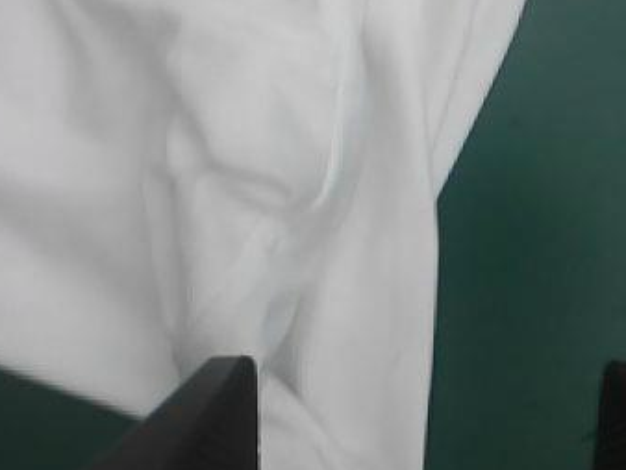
[INFO] the T-shirt @ (102, 61) side relative to gripper (left/right): left
[INFO] distance from camera to the T-shirt @ (102, 61): 27.6 cm
[INFO] the T-shirt @ (102, 61) vertical displacement from end effector boresight, wrist camera: up by 1.0 cm
